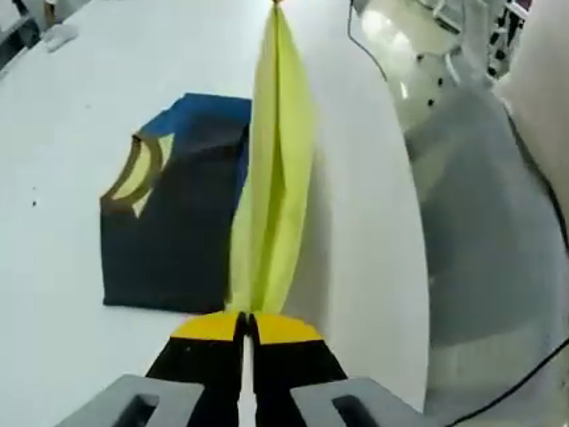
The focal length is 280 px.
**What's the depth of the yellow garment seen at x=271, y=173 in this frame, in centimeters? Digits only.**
16.6

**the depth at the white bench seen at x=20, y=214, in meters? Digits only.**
0.302

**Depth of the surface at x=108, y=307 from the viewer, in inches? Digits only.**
10.6

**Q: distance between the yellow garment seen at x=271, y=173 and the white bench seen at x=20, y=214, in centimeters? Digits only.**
44.0

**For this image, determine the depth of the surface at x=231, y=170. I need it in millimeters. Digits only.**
371

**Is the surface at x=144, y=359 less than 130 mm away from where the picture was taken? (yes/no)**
no

